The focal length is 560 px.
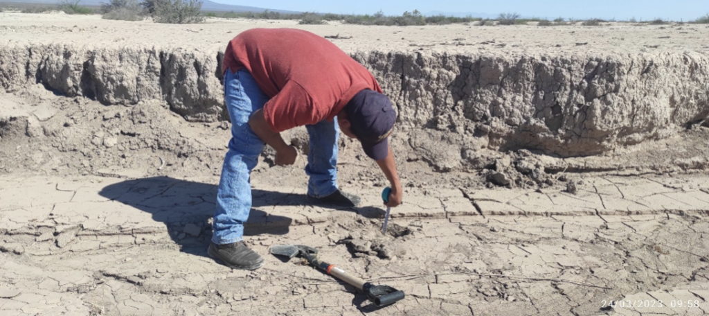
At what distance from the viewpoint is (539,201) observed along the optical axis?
378 centimetres

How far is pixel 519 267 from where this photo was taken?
116 inches

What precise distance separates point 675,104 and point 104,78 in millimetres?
4443

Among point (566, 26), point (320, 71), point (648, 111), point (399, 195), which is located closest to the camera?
point (320, 71)

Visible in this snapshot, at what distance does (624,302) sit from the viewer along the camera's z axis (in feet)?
8.63

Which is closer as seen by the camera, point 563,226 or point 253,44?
point 253,44

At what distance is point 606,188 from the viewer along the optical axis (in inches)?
158

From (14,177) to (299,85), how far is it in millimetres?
2758

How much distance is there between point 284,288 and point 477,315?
0.93 meters

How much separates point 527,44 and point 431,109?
1485 millimetres

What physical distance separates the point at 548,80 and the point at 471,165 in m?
0.85

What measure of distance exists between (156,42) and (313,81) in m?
2.81

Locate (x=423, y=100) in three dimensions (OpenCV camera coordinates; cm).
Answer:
(53, -44, 432)

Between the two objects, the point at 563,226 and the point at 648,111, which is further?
the point at 648,111

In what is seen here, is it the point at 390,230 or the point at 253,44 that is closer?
the point at 253,44

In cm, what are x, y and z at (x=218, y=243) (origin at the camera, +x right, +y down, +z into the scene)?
(-71, 45, 294)

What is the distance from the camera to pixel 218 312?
8.46 feet

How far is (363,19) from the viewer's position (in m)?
13.6

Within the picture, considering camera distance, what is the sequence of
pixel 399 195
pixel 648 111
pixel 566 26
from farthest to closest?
pixel 566 26, pixel 648 111, pixel 399 195

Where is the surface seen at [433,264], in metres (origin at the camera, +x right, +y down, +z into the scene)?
(0.42, 0.56, 2.99)

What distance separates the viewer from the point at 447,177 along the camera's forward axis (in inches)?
164

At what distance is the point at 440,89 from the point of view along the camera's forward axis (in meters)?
4.29

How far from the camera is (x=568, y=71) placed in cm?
415
